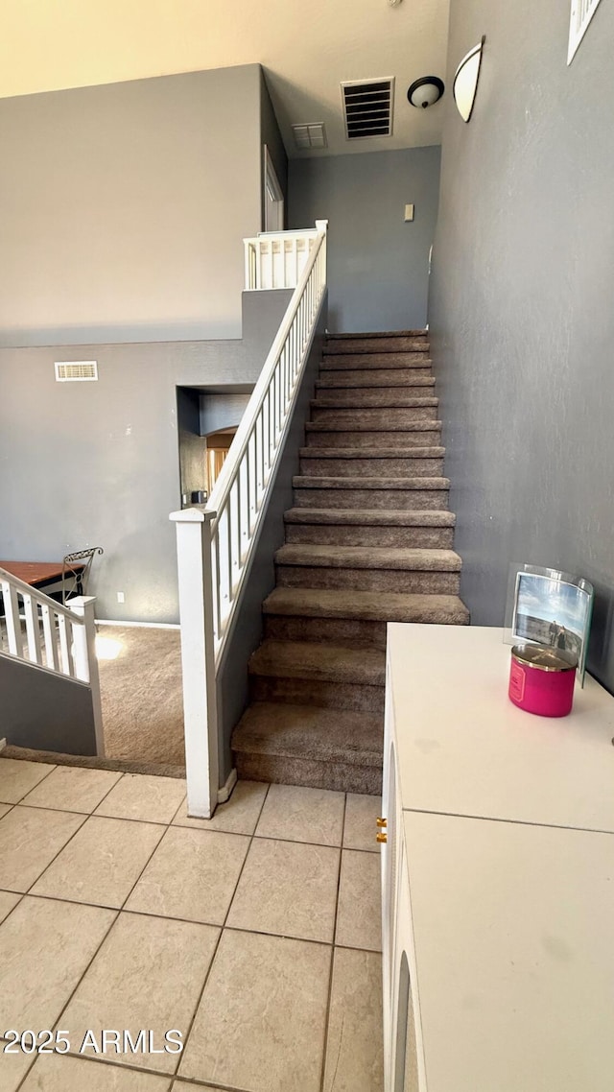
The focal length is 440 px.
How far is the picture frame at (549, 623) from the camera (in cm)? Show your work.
Edge pixels: (592, 585), (580, 687)
True size: about 20.6 cm
Size in pixels = sqrt((592 - 580)^2 + (687 - 585)^2) = 103 px
Depth = focal length * true size / size in pixels = 440 * 20.6 / 103 = 88.0 cm
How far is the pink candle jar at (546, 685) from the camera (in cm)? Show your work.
Edge pixels: (542, 645), (542, 717)
True size: about 12.5 cm
Size in pixels = 717 - 645 = 72 px
Depth = focal length * true size / size in pixels = 440 * 12.5 / 72 = 76.4 cm
